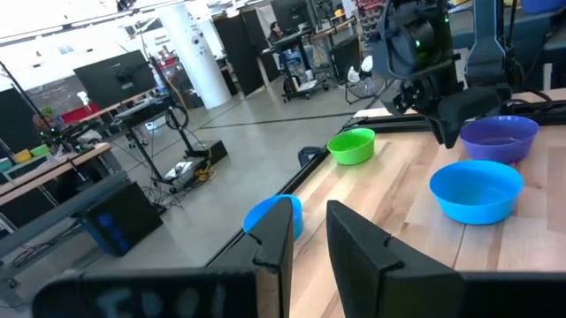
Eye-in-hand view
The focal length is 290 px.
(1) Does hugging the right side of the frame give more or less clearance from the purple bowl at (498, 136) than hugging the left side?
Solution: Less
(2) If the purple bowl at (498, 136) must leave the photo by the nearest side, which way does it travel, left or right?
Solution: Right
